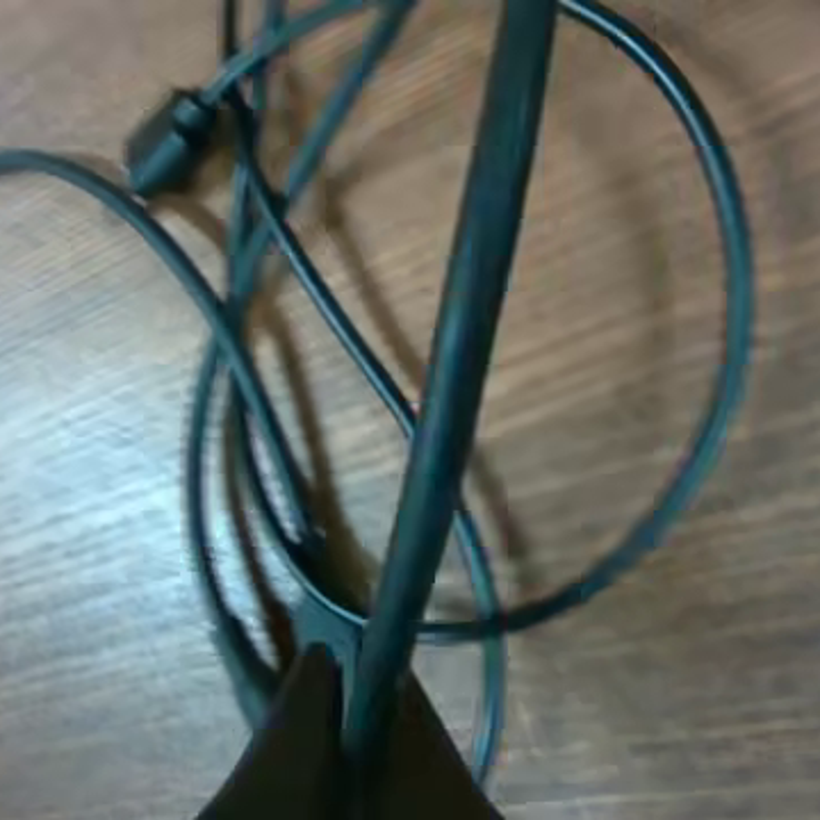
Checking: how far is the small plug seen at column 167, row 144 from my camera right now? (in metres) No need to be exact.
Approximately 0.14 metres
